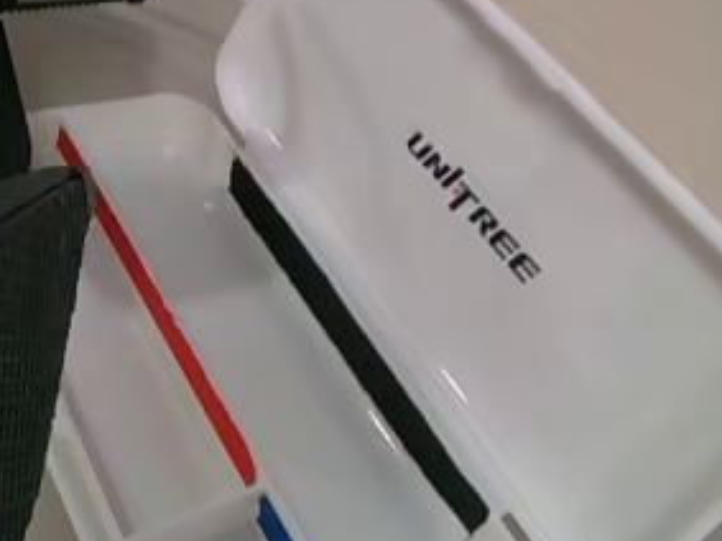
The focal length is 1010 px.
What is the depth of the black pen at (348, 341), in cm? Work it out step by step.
True size ~ 13.2 cm
Edges: (230, 171), (478, 527)
Apparent size = sqrt((478 - 230)**2 + (527 - 171)**2) = 434 px
Depth = focal length * true size / apparent size = 1010 * 13.2 / 434 = 30.7 cm
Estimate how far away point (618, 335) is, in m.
0.235
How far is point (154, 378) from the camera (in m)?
0.269
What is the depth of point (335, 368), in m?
0.288
